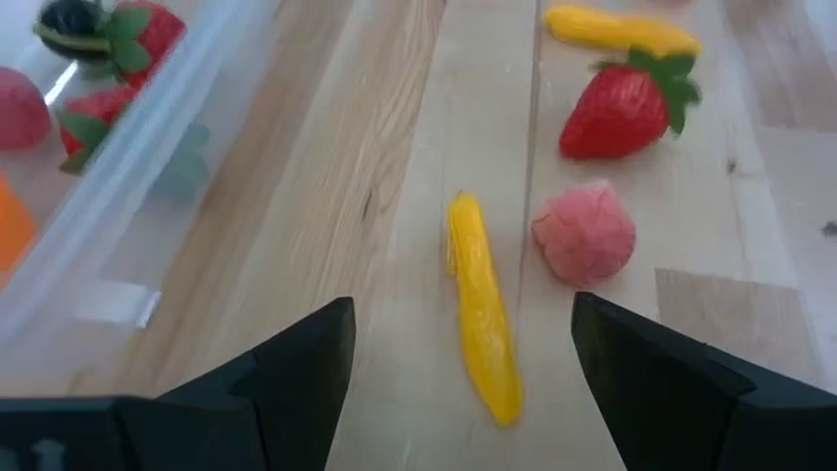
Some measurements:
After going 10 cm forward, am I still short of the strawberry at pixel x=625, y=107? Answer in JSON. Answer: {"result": false}
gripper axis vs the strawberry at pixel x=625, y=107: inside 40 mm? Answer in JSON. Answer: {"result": false}
